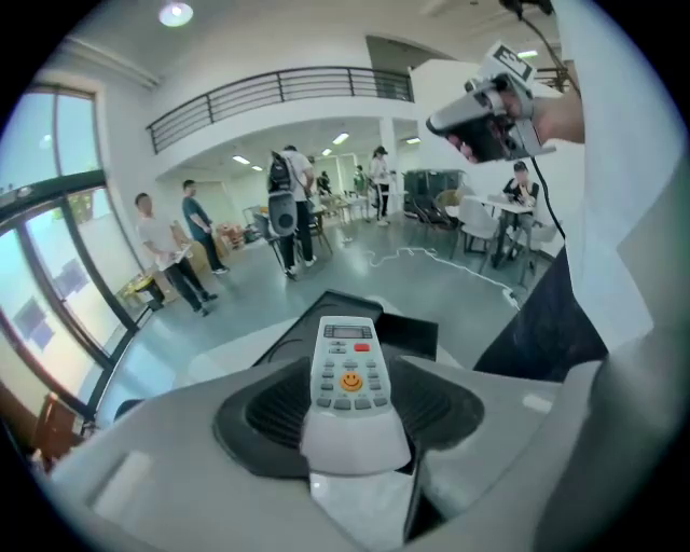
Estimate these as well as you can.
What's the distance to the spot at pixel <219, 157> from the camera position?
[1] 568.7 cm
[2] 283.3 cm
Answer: [2] 283.3 cm
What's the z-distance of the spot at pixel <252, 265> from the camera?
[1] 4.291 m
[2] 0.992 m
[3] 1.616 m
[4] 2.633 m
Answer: [4] 2.633 m
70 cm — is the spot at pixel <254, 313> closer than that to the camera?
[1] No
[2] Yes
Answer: [1] No
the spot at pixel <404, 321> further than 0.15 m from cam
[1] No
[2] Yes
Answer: [2] Yes
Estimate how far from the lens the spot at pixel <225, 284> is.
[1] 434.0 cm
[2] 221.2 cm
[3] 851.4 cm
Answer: [2] 221.2 cm
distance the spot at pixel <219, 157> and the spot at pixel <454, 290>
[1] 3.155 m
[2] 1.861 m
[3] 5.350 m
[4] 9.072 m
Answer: [3] 5.350 m
